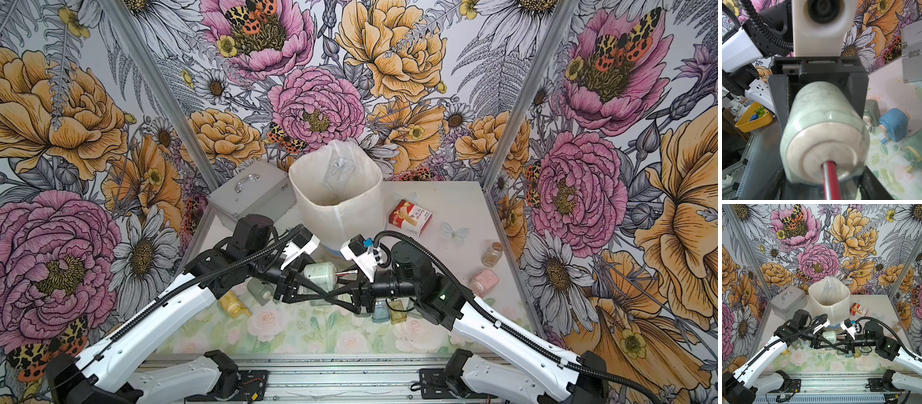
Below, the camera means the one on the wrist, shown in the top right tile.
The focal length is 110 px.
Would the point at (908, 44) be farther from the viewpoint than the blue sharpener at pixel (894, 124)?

Yes.

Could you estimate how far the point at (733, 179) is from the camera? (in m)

0.580 m.

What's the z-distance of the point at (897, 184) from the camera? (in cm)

28.3 cm.

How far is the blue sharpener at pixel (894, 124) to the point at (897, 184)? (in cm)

14.3 cm.

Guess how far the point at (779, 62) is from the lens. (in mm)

120 mm.

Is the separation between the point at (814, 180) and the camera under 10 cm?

Yes.

